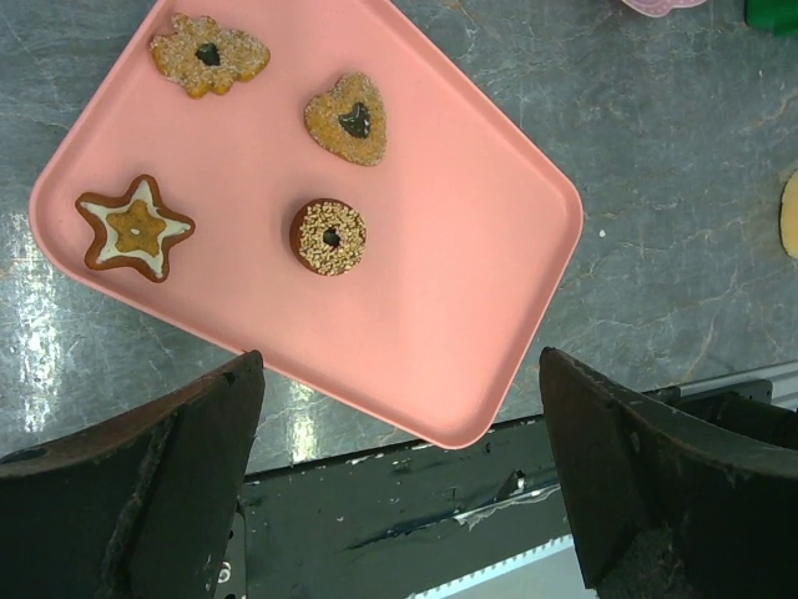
Prompt: With y measured downward from the top of the image, whose center has the lower y number, the star cookie at x=137, y=231 or the brown cookie at x=344, y=119?
Options: the star cookie | the brown cookie
Response: the brown cookie

Prompt: If the gripper were lined up over the star cookie at x=137, y=231 but meant to reach the sesame donut at x=328, y=230, which way should it shift in the image, right or left?
Options: left | right
Response: right

Prompt: To slide the star cookie at x=137, y=231 until it touches the brown cookie at x=344, y=119, which way, left or right, must the star cookie at x=137, y=231 be pushed as seen in the image?
Options: left | right
Response: right

Prompt: To drag a selection box from the center of the sesame donut at x=328, y=230 to the center of the brown cookie at x=344, y=119 in top-origin pixel coordinates, would the y displacement be negative or positive?
Options: negative | positive
Response: negative

